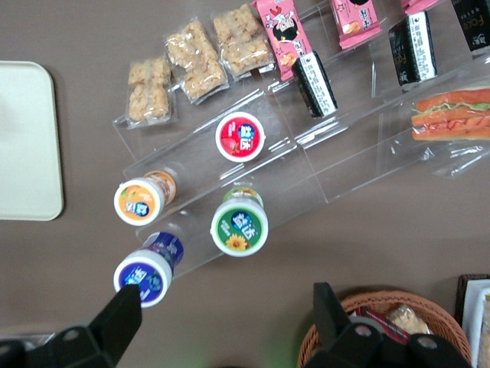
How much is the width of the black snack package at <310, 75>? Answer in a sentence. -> A gripper closing on the black snack package at <310, 75> needs an opening of about 3.3 centimetres.
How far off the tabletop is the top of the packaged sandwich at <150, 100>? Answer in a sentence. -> Measured up from the tabletop, the highest point of the packaged sandwich at <150, 100> is at 6.0 centimetres.
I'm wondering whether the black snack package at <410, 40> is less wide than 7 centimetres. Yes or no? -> yes
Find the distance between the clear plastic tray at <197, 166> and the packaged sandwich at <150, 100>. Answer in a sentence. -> The real-world distance between the clear plastic tray at <197, 166> and the packaged sandwich at <150, 100> is approximately 12.9 centimetres.
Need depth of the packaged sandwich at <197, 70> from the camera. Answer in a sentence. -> The distance between the camera and the packaged sandwich at <197, 70> comes out to 43.5 centimetres.
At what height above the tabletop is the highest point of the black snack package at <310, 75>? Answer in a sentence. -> Measured up from the tabletop, the highest point of the black snack package at <310, 75> is at 14.6 centimetres.
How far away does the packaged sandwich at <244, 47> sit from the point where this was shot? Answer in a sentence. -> In this image, the depth of the packaged sandwich at <244, 47> is roughly 42.2 centimetres.
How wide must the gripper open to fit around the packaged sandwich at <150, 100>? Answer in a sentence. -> Width-wise, the packaged sandwich at <150, 100> comes in at 6.2 centimetres.
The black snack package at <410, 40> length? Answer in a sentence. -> The physical length of the black snack package at <410, 40> comes to roughly 7.2 centimetres.
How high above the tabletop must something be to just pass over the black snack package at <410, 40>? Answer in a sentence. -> Measured up from the tabletop, the highest point of the black snack package at <410, 40> is at 14.5 centimetres.
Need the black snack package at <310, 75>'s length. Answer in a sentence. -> Taking its longest dimension, the black snack package at <310, 75> measures about 7.1 centimetres.
